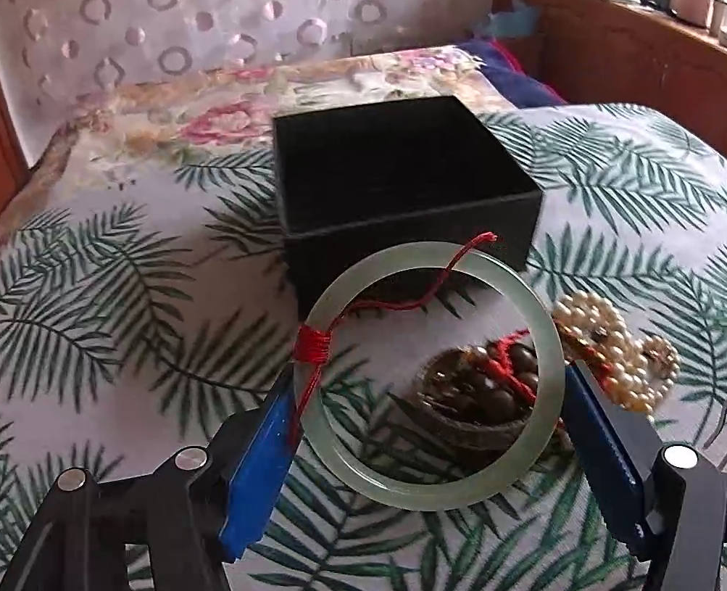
- Please compute the straight-line distance between the bed at column 617, row 196 and point column 504, row 356. Roughly is fine. Write numbers in words.
- twenty centimetres
- Point to an open black square box.
- column 401, row 174
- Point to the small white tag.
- not in view
